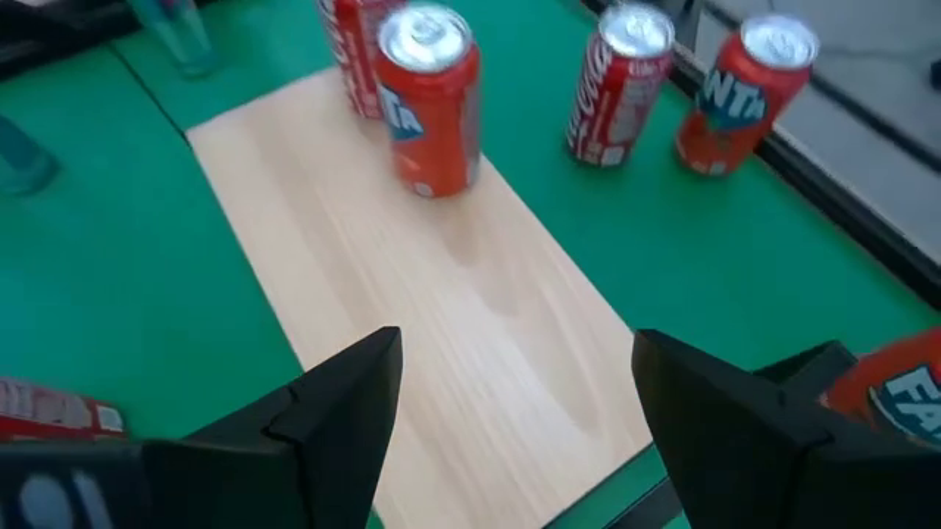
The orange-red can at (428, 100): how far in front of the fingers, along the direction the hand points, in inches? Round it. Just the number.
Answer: 8
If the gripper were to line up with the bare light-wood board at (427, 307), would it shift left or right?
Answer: left
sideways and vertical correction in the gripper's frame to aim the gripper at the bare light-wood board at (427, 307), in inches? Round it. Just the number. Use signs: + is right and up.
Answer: -2, -3
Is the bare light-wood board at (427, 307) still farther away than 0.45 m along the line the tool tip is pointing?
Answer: no
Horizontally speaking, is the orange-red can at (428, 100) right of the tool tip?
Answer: no
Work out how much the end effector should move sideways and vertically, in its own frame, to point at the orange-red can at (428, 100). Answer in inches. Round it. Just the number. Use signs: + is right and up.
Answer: -2, 2
